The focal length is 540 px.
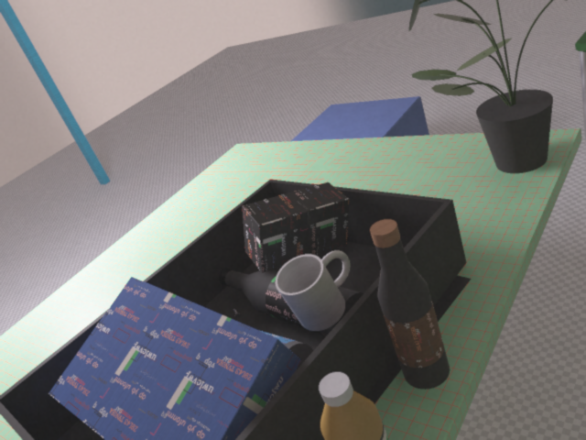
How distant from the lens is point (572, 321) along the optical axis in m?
1.486

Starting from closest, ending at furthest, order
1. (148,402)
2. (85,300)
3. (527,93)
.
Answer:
1. (148,402)
2. (527,93)
3. (85,300)

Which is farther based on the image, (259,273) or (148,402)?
(259,273)

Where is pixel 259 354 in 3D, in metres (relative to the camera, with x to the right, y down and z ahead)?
(-0.038, 0.152, 0.610)

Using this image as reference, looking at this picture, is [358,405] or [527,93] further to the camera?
[527,93]

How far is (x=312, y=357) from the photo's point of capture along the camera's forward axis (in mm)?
623

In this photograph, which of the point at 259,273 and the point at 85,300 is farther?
the point at 85,300

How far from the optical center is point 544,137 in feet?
3.208

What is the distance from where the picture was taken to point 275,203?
0.882 meters

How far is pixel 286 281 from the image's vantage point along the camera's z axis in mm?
743

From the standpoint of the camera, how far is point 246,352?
62.0 cm

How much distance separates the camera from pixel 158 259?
120.9 centimetres

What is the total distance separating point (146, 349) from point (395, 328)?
31.8 cm

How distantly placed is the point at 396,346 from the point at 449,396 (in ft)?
0.287

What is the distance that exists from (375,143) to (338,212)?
1.645 ft

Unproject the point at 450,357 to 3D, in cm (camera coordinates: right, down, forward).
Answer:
(20.7, 18.0, 71.1)

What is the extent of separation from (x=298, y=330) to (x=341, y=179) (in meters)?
0.487

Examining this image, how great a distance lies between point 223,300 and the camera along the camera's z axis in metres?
0.988

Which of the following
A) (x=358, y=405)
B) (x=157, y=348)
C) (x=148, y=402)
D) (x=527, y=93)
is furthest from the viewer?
(x=527, y=93)

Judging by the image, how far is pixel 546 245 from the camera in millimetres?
1777

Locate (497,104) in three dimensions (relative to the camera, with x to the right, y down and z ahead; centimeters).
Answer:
(38.7, -21.9, 102.1)

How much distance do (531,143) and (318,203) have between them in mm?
416

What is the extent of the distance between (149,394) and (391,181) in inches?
27.62
